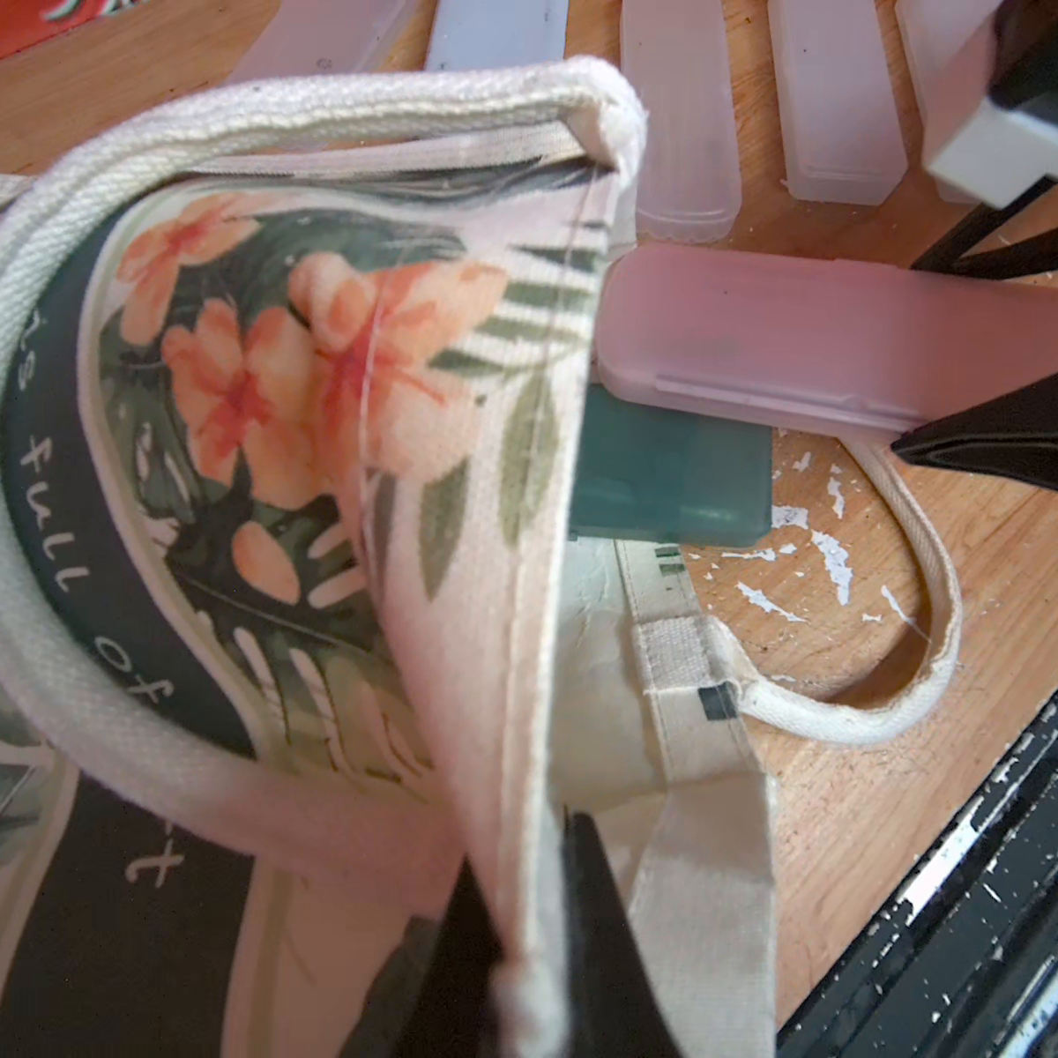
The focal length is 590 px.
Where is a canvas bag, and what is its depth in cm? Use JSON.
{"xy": [541, 112], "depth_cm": 12.2}
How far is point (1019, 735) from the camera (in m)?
0.294
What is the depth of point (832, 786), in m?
0.282
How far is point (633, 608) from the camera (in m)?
0.285
